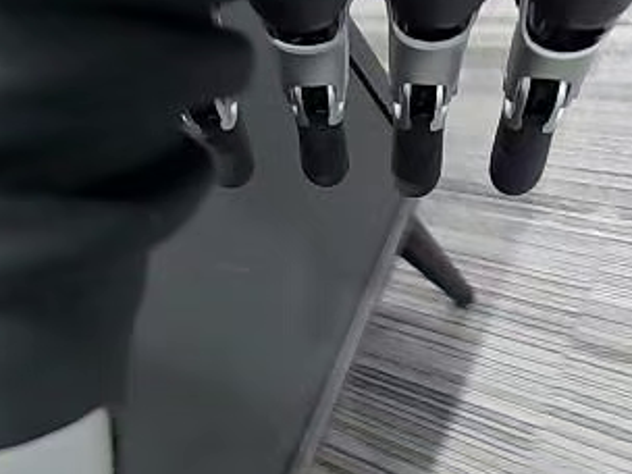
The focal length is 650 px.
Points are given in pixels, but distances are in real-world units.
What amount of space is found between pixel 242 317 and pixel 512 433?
36.6 centimetres

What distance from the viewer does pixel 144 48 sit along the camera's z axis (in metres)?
0.066

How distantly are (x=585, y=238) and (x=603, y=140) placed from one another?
0.113 m

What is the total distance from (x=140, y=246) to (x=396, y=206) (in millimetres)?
437

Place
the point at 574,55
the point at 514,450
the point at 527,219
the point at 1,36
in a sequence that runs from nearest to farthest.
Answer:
the point at 1,36, the point at 574,55, the point at 514,450, the point at 527,219

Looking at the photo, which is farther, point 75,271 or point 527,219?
point 527,219

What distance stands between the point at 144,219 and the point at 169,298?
275 mm

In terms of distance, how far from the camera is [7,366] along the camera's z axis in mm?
67

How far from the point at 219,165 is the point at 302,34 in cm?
4.2

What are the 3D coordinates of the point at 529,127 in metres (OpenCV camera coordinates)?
(0.049, -0.025, 0.153)

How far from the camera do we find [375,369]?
2.413ft

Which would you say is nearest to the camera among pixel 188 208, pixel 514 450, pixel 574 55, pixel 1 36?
pixel 1 36

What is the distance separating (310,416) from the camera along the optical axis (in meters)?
0.458

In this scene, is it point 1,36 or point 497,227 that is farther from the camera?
point 497,227

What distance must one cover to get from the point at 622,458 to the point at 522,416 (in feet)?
0.328

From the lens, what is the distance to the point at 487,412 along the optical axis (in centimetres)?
64.3

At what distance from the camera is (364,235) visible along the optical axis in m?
0.475

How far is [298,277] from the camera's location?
0.422m

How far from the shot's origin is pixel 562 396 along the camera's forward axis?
61.0cm

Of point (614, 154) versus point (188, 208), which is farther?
point (614, 154)

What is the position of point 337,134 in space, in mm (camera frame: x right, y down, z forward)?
(6, -27, 183)

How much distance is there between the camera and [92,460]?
0.077m

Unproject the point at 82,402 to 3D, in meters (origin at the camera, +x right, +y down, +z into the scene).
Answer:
(-0.026, 0.019, 0.074)
